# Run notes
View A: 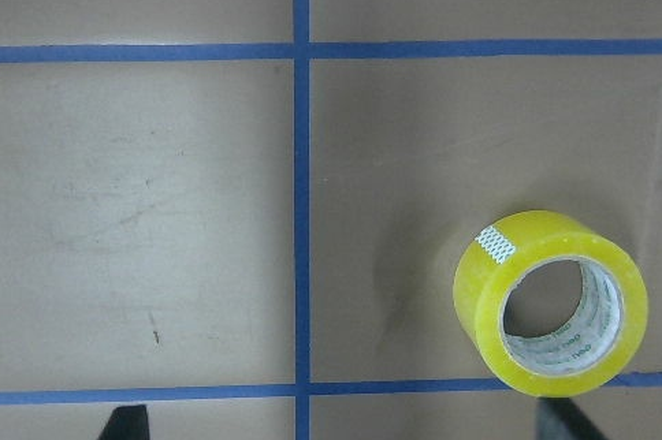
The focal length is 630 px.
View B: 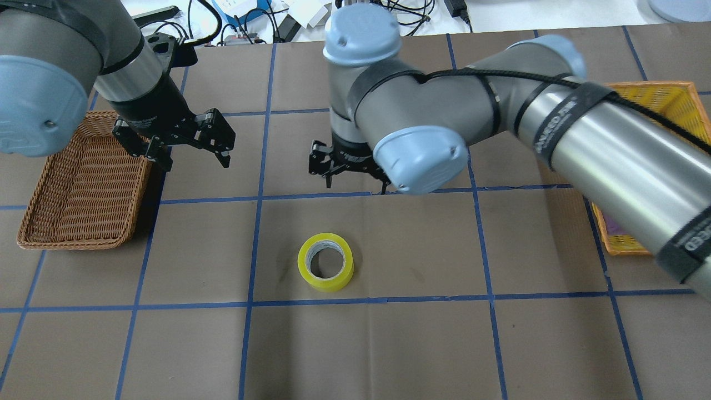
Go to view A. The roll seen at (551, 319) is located 33.9 cm from the end effector's fingertips.
